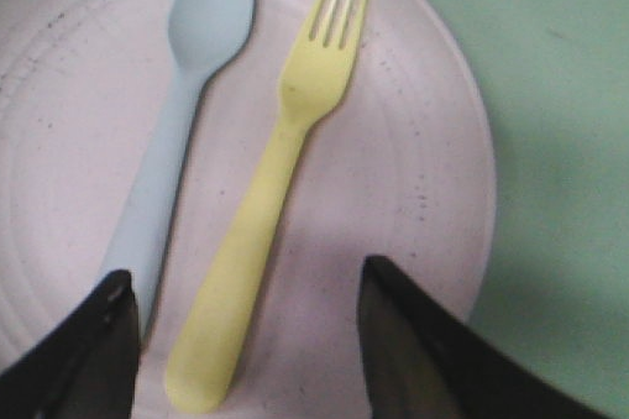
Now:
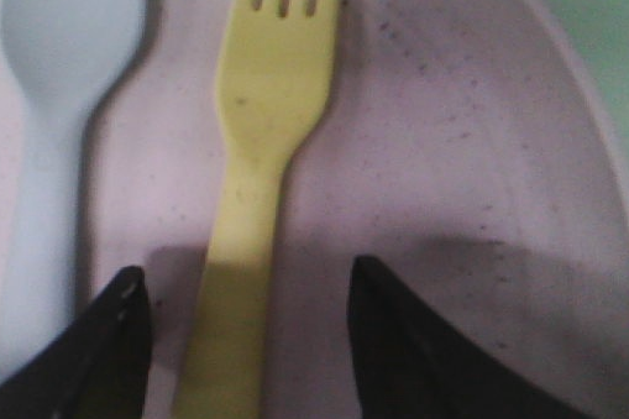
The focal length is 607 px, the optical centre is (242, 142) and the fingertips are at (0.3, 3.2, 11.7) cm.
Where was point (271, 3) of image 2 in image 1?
[320, 37]
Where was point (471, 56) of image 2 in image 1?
[428, 87]
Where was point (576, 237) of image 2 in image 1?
[463, 198]
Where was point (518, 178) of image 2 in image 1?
[441, 162]
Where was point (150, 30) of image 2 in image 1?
[248, 40]
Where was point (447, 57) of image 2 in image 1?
[416, 87]
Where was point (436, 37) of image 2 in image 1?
[411, 74]
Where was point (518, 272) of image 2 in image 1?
[430, 216]
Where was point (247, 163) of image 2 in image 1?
[289, 121]
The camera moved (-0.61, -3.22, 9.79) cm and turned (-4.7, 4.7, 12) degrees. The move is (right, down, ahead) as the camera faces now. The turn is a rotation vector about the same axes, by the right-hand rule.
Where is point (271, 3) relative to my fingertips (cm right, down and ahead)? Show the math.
Same point in image 1: (320, 37)
Lens distortion: small
With the camera's turn undone = (320, 37) rotated by (4.7, -4.7, -12) degrees = (242, -23)
Disparity in x = 242 - 271 = -29 px
Pixels from centre = 242 - 242 = 0 px
Depth = (focal length * move right - pixels from centre * move ahead) / disparity = (607 * (-0.61) - 0 * 9.79) / (-29) = (-370.27 - 0) / (-29) = -370.27 / (-29) = 12.8 cm
Right of the camera = (x - centre x) * depth / focal length = (271 - 242) * 12.8 / 607 = 0.6 cm
Down from the camera = (y - centre y) * depth / focal length = (3 - 142) * 12.8 / 607 = -2.9 cm
Offset = (right, down, depth) - fingertips = (0.6, -2.9, 12.8) - (0.3, 3.2, 11.7) = (0.3, -6.1, 1.1) cm
If I closed now, would that point be between the fingertips? no
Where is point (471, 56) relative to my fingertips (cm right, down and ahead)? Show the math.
Same point in image 1: (428, 87)
Lens distortion: small
With the camera's turn undone = (428, 87) rotated by (4.7, -4.7, -12) degrees = (357, 6)
Disparity in x = 357 - 471 = -114 px
Pixels from centre = 357 - 242 = 115 px
Depth = (focal length * move right - pixels from centre * move ahead) / disparity = (607 * (-0.61) - 115 * 9.79) / (-114) = (-370.27 - 1125.85) / (-114) = -1496.12 / (-114) = 13.1 cm
Right of the camera = (x - centre x) * depth / focal length = (471 - 242) * 13.1 / 607 = 4.9 cm
Down from the camera = (y - centre y) * depth / focal length = (56 - 142) * 13.1 / 607 = -1.9 cm
Offset = (right, down, depth) - fingertips = (4.9, -1.9, 13.1) - (0.3, 3.2, 11.7) = (4.6, -5.1, 1.4) cm
If I closed now, would that point be between the fingertips? no
